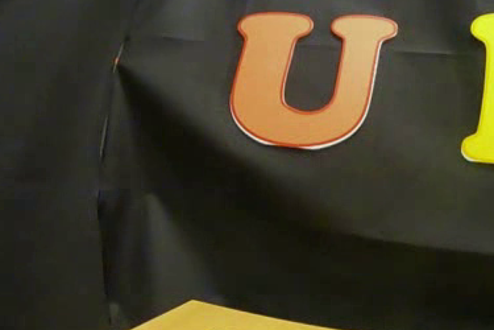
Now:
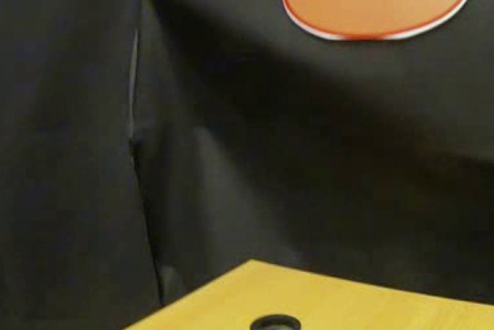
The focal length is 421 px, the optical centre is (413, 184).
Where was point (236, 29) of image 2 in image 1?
[192, 123]
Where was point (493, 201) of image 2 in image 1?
[367, 262]
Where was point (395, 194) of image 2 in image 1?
[299, 256]
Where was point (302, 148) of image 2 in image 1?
[233, 218]
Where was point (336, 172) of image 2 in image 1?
[257, 238]
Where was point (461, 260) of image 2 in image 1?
[345, 305]
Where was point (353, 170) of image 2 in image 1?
[270, 237]
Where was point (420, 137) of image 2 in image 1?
[319, 217]
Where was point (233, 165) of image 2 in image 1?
[178, 227]
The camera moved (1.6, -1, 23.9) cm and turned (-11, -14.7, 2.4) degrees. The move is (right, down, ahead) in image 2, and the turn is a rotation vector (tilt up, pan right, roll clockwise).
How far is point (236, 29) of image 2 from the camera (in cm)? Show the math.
In image 1: (192, 123)
Lens distortion: too large to triangulate
Estimated depth: about 53.8 cm
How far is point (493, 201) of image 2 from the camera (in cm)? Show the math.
In image 1: (367, 262)
Lens distortion: too large to triangulate
Estimated depth: about 51.8 cm
